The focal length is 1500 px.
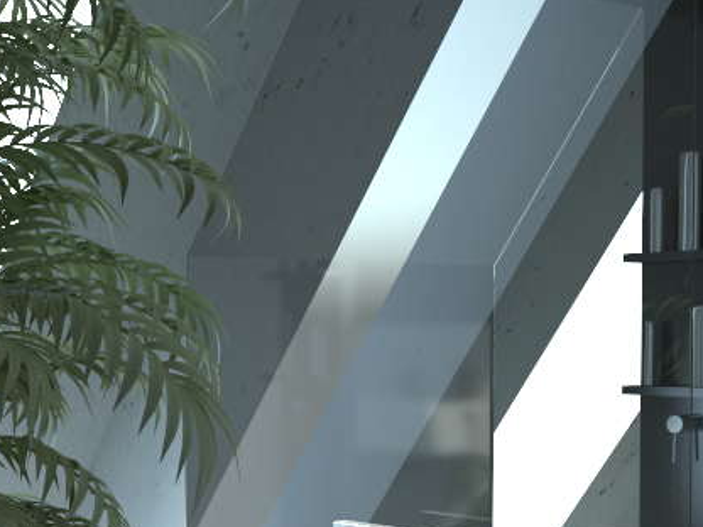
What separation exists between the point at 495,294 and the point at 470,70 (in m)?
0.39

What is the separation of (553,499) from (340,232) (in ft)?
2.22

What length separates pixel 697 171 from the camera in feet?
11.1

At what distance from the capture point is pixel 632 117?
7.90 ft

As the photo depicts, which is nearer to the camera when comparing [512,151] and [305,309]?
[512,151]

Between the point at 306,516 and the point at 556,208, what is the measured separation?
32.0 inches

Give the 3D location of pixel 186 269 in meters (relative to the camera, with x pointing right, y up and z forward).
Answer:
(-0.35, -0.01, 3.18)

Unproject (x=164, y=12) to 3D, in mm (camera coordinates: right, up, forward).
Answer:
(-344, 460, 2783)

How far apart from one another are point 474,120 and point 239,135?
62 cm

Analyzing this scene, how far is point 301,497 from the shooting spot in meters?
2.91

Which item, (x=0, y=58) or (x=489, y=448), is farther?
(x=489, y=448)

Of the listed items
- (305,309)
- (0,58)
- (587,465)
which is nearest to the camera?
(0,58)

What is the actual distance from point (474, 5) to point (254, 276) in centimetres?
72

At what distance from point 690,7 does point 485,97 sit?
397mm

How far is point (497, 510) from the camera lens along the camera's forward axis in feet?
8.42

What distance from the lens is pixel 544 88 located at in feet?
8.30

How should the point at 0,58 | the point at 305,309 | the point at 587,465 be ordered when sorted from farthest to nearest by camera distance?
the point at 305,309
the point at 587,465
the point at 0,58

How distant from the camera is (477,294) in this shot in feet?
8.58

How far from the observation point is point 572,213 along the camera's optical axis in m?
2.48

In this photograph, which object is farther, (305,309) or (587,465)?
(305,309)

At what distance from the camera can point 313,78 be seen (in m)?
2.92

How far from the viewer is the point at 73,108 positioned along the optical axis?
2.78 m

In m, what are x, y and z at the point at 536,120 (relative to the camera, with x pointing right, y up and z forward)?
(0.30, 0.23, 2.54)
